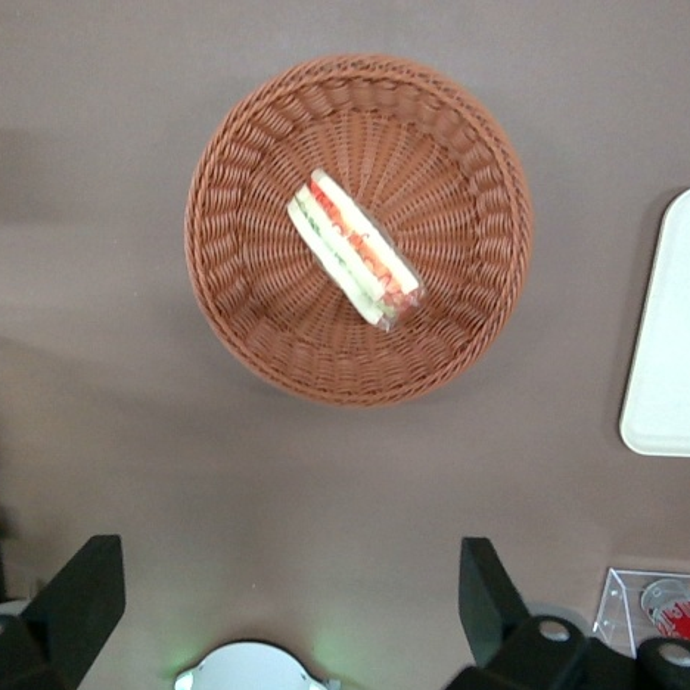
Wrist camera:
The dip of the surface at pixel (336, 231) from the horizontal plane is 40 degrees.
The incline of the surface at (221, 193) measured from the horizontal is 62 degrees.
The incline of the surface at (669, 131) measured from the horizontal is 0 degrees.
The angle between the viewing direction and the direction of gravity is 17 degrees.
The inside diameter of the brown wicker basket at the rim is 27.4cm.
